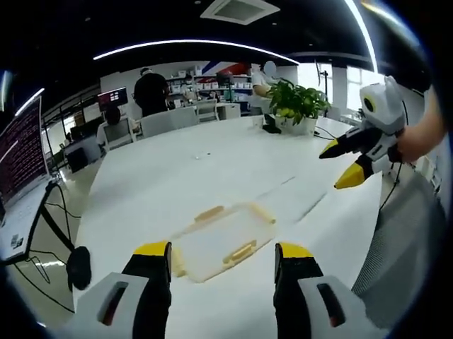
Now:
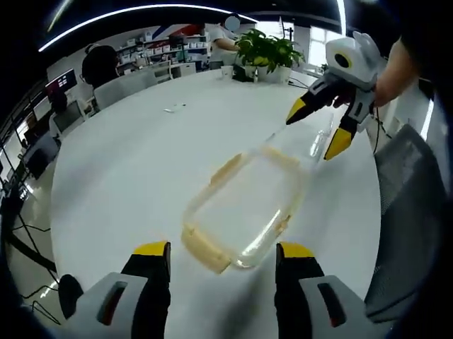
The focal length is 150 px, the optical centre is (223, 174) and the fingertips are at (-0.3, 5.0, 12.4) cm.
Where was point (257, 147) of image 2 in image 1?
[245, 201]
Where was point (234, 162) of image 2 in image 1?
[216, 211]
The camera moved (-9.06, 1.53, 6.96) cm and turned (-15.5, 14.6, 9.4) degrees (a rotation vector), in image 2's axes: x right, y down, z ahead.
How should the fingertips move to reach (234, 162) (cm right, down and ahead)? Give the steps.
Same point in image 1: (216, 211)
Lens distortion: small
Corrected for the turn = (216, 211) rotated by (15.5, -14.6, -9.4) degrees = (180, 174)
Disparity in x = 180 − 234 = -54 px
Pixels from centre = 180 − 223 = -43 px
Depth = (focal length × move right − pixels from centre × move ahead) / disparity = (150 × (-9.06) − (-43) × 6.96) / (-54) = (-1359 − (-299.28)) / (-54) = -1059.72 / (-54) = 19.6 cm
Right of the camera = (x − centre x) × depth / focal length = (234 − 223) × 19.6 / 150 = 1.4 cm
Down from the camera = (y − centre y) × depth / focal length = (162 − 174) × 19.6 / 150 = -1.6 cm
From the fingertips = (right, down, depth) − fingertips = (1.4, -1.6, 19.6) − (-0.3, 5.0, 12.4) = (1.7, -6.6, 7.2) cm
Would the fingertips close on that exact spot? no
